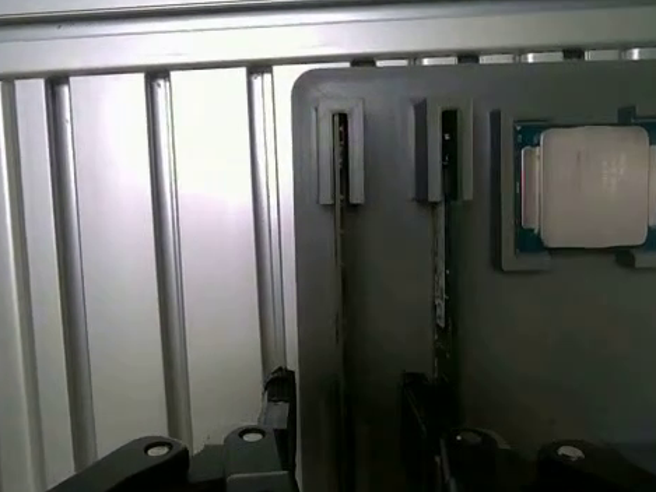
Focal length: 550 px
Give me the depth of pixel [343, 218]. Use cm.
20.1
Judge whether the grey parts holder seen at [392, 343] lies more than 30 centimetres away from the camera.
No
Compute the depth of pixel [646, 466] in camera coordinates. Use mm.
204
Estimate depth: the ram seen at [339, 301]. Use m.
0.203
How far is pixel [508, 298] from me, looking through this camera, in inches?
8.3
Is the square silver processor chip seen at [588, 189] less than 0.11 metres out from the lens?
No
